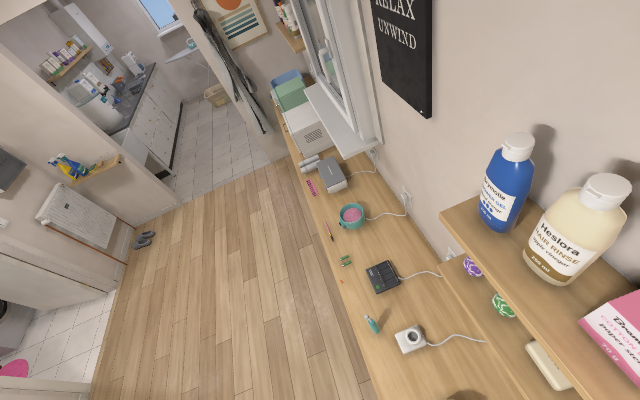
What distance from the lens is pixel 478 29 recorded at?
1.393ft

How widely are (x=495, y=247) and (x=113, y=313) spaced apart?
342.8 centimetres

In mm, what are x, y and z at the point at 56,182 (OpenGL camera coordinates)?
(-2755, 183, -2734)

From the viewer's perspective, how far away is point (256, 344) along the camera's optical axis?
2.007 metres

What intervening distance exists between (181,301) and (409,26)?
2.773 m

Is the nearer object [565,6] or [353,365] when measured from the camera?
[565,6]

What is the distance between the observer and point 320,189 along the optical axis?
167.0 cm

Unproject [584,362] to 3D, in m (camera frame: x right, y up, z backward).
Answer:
(0.334, -0.205, -0.330)

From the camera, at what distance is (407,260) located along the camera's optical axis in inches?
47.84

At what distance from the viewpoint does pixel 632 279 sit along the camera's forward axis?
1.184 ft

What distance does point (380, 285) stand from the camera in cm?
116.5

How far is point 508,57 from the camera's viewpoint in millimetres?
394

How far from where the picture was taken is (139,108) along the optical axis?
12.538 ft

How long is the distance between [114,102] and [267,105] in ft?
10.033

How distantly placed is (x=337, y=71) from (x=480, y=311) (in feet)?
3.117

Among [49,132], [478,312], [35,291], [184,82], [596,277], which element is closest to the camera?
[596,277]

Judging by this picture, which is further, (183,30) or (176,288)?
(183,30)

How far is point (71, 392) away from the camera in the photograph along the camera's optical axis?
2.099m

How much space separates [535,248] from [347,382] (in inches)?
67.28

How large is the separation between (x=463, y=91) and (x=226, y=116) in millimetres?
4678

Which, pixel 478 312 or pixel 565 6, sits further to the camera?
pixel 478 312

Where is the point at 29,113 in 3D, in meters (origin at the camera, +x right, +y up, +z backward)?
(-2.539, 0.756, -2.286)

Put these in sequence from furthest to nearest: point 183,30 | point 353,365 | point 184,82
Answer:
point 184,82 → point 183,30 → point 353,365
